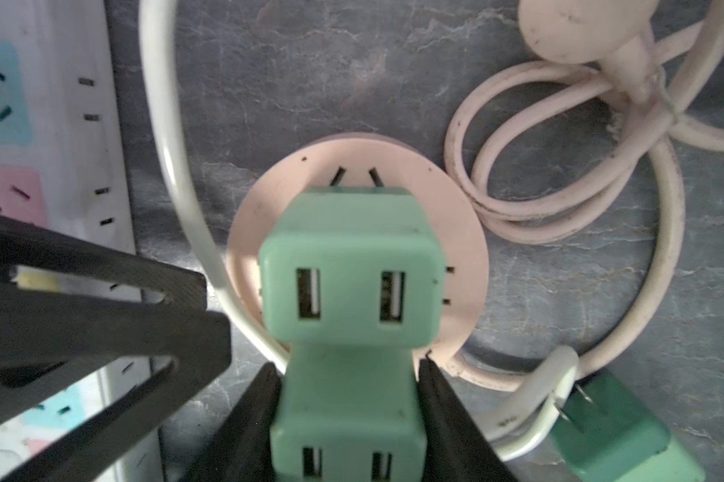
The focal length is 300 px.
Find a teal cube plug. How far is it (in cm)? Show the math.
Position in the image: (363, 279)
Endpoints: (259, 261), (444, 270)
Size in the image = √((444 − 259)² + (270 − 261)²) = 185 px
Real size ≈ 4.0 cm
Distance from the camera = focal length × real size / size in the image = 300 × 4.0 / 185 = 6.5 cm
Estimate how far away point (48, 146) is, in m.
0.113
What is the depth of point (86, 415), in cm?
14.1
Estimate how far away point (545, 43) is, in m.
0.098
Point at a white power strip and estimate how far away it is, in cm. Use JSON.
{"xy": [18, 126], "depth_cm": 11.2}
